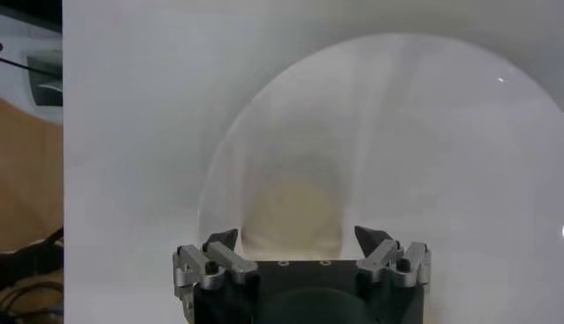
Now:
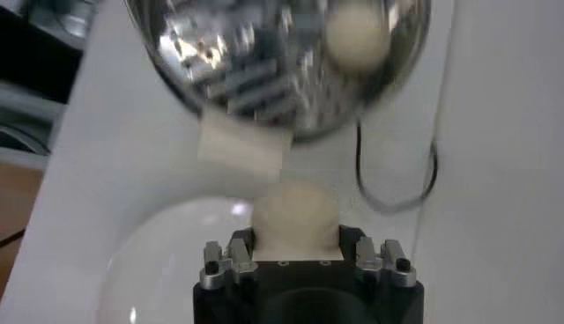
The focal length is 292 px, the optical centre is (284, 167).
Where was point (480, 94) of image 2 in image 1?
out of view
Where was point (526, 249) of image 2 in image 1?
out of view
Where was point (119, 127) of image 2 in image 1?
out of view
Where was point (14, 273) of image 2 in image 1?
[69, 231]
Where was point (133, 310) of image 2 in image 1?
hidden
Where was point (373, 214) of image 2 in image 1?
out of view
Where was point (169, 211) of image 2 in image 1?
[287, 86]
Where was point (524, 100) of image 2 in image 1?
out of view
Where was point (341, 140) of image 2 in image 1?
out of view
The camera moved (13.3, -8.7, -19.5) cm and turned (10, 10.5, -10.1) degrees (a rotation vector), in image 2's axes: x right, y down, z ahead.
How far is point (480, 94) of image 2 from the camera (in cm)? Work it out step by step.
Same point in image 1: out of view, so can't triangulate
Depth ≈ 54.5 cm
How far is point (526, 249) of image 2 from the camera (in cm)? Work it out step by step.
Same point in image 1: out of view, so can't triangulate
Depth ≈ 53.8 cm
